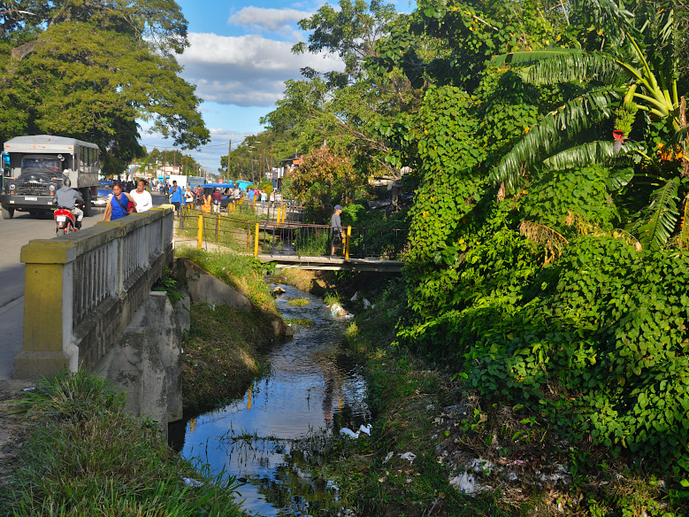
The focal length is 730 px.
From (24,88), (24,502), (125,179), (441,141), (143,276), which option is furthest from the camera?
(125,179)

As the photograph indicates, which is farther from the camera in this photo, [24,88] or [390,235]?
[24,88]

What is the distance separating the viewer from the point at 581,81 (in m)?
11.7

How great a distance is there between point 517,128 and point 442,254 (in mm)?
2925

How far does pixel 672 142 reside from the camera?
1162cm

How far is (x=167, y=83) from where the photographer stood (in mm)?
47745

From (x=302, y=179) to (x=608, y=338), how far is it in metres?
25.7

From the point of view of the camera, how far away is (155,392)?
1105cm

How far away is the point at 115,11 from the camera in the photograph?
49176 millimetres

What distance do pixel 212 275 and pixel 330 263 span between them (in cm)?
414

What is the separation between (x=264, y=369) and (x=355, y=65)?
26544mm

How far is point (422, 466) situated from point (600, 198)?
5.44 metres

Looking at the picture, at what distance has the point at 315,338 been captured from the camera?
19.9 meters

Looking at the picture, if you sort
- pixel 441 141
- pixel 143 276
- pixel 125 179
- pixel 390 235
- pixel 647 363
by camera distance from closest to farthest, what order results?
pixel 647 363 < pixel 143 276 < pixel 441 141 < pixel 390 235 < pixel 125 179

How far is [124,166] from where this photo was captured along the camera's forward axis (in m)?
60.4

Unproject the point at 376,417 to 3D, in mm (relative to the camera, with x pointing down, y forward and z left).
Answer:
(2875, 13184, -575)

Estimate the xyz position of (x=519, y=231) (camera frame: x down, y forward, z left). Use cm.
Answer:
(-48, 1307, -314)

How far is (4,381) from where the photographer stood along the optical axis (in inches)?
241

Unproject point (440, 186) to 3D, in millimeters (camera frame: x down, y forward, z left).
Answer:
(-1514, 15280, -2023)

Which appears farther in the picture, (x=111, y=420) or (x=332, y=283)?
(x=332, y=283)

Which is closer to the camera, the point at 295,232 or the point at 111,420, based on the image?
the point at 111,420

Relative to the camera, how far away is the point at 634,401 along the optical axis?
9.21 m

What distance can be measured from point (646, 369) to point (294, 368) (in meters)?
9.15
